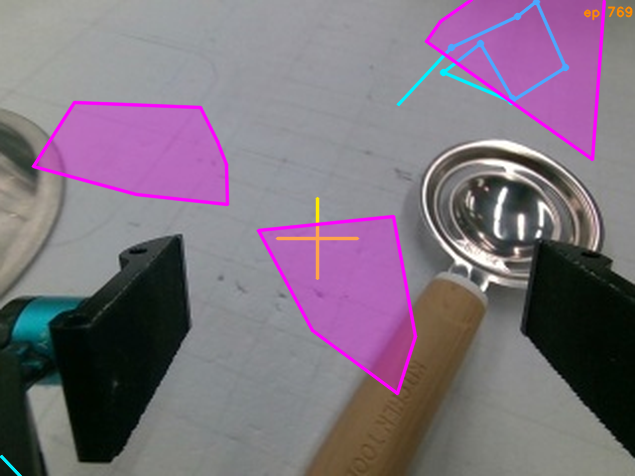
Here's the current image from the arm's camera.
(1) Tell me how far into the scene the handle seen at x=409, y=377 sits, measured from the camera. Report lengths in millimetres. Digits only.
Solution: 132
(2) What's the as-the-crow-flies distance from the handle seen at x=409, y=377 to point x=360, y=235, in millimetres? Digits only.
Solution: 68
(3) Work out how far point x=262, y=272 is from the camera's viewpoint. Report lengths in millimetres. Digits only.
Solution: 171
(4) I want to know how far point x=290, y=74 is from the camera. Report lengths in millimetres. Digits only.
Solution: 244
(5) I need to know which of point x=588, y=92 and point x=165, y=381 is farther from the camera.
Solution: point x=588, y=92
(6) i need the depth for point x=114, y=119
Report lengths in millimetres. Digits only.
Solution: 218
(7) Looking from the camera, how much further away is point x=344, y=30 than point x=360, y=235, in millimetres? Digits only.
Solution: 89
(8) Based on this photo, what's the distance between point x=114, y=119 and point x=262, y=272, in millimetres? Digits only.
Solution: 120
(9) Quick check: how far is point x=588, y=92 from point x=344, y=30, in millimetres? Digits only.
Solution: 148
